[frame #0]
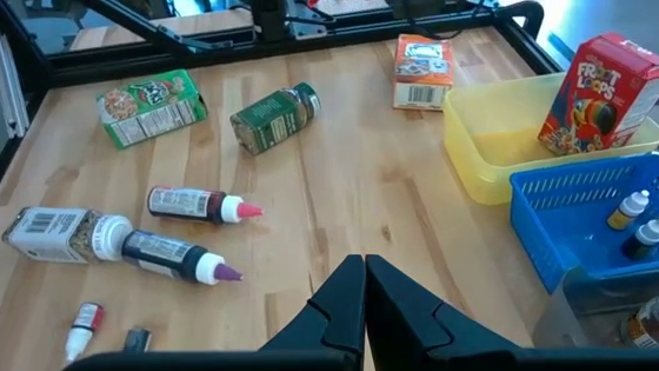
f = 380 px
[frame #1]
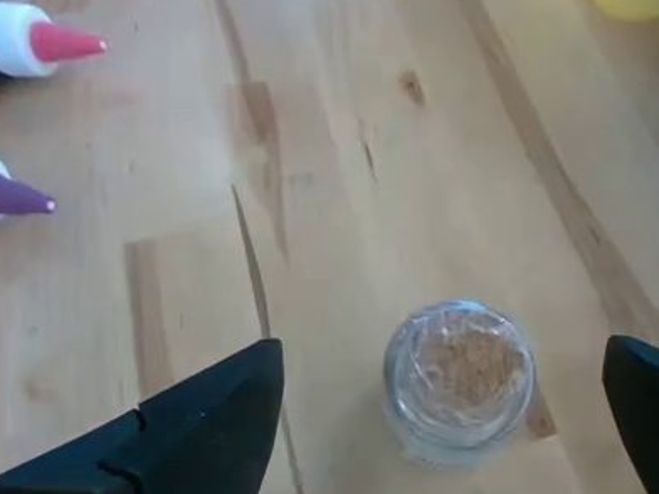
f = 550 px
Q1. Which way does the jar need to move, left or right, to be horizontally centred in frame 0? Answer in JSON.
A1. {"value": "right"}

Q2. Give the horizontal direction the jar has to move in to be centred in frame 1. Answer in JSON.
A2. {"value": "left"}

